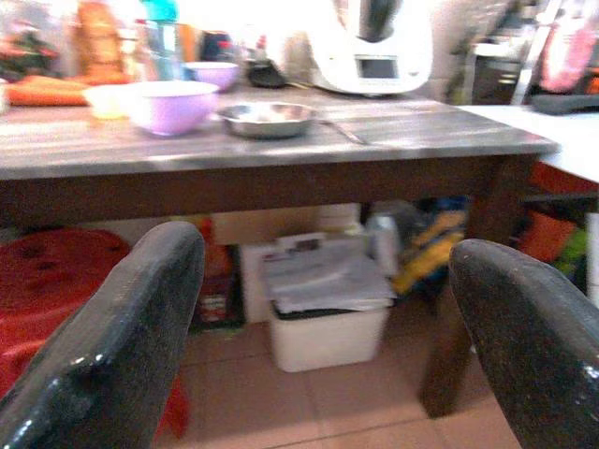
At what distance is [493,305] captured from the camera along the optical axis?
3.20 inches

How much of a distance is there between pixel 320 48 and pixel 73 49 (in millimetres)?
580

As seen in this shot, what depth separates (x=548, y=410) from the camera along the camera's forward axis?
0.07m

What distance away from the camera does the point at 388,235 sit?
3.707ft

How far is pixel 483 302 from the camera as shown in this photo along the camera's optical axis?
86 millimetres

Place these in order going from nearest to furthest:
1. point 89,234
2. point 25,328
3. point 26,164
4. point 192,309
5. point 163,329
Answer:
point 163,329, point 192,309, point 26,164, point 25,328, point 89,234

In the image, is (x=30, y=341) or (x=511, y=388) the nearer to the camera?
(x=511, y=388)

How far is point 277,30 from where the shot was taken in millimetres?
988

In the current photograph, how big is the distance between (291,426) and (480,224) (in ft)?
2.07

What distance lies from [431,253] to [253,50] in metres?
0.71

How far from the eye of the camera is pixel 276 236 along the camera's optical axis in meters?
1.08

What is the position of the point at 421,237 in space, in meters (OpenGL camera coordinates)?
(0.324, -0.034, -1.052)

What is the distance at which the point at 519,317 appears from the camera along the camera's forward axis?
72 mm

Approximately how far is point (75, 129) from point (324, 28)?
1.933ft

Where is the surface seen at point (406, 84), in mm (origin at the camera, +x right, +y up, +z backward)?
(237, 323, -878)

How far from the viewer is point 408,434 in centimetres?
89.1

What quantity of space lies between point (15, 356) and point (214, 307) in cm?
61.1

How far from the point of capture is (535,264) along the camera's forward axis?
0.08 meters

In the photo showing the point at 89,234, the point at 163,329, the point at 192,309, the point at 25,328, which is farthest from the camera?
the point at 89,234

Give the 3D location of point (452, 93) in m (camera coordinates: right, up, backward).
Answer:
(0.449, 0.398, -1.149)

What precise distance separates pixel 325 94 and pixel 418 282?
1.972ft

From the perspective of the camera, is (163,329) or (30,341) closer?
(163,329)

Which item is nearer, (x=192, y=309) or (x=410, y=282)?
(x=192, y=309)
